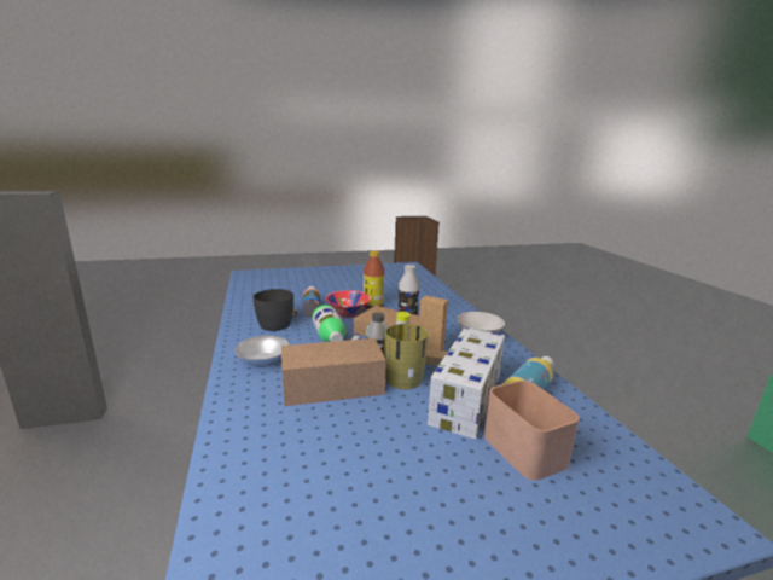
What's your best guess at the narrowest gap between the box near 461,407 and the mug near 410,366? 5.3 cm
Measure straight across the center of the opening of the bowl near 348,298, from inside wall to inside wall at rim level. 12.5 cm
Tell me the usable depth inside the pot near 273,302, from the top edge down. 8.1 cm
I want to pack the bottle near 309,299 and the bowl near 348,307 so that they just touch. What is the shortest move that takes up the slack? 2.4 cm
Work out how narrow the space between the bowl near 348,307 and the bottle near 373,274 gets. 1.2 cm
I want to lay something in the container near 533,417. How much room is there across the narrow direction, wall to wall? 8.8 cm
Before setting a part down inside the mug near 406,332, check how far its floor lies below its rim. 11.0 cm
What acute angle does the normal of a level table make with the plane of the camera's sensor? 19°
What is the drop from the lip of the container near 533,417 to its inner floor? 9.0 cm
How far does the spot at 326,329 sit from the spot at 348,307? 15.4 cm
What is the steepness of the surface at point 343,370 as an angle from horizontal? 88°
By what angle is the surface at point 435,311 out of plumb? 0°
